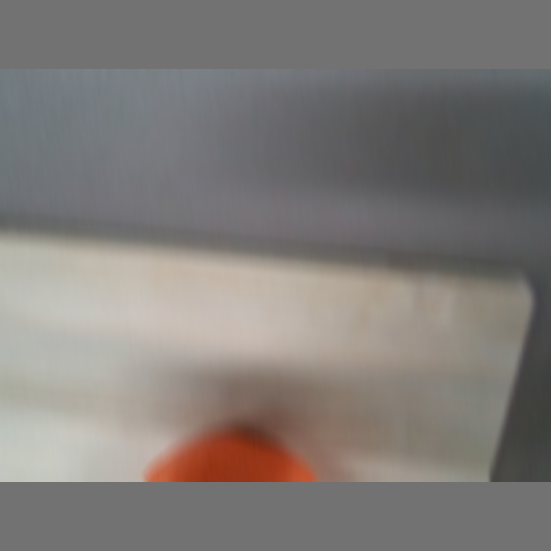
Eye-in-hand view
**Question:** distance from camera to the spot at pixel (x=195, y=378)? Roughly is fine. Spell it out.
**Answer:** Twenty-one centimetres.

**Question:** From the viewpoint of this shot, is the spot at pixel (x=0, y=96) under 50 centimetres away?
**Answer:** Yep.

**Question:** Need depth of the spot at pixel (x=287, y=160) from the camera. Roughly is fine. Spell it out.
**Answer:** Nineteen centimetres.

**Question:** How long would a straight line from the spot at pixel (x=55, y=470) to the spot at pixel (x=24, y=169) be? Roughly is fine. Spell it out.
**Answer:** Twelve centimetres.

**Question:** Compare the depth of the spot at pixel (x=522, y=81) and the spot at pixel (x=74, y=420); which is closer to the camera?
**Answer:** The spot at pixel (x=522, y=81).

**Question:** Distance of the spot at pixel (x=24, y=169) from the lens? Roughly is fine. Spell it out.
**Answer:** Twenty-one centimetres.

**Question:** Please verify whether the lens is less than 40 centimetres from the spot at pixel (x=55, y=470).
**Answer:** Yep.

